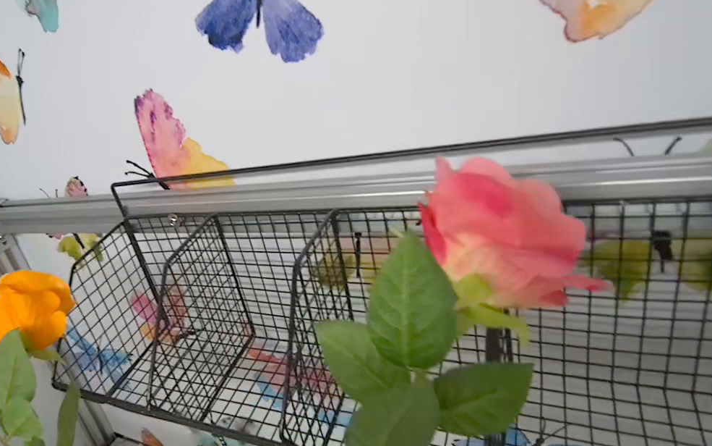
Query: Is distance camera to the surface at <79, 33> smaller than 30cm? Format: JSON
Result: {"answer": false}
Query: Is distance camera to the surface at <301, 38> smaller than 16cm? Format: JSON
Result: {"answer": false}
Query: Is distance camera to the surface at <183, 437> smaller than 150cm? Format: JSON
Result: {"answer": true}
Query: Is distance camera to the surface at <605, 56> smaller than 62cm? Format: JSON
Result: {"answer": true}
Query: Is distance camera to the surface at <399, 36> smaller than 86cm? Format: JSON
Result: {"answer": true}
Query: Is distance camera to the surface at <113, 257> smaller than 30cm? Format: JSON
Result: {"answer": false}
